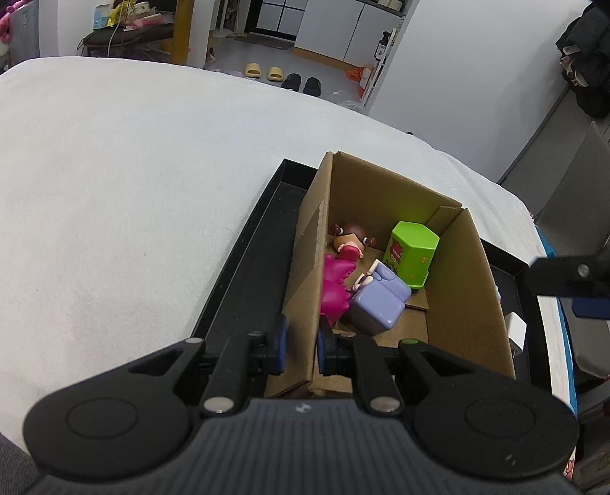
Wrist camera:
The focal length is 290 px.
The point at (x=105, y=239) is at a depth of 0.236 meters.
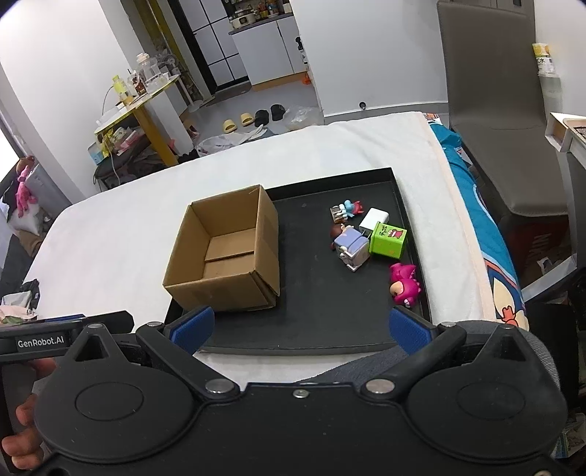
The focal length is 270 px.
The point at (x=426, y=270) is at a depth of 0.379 meters.
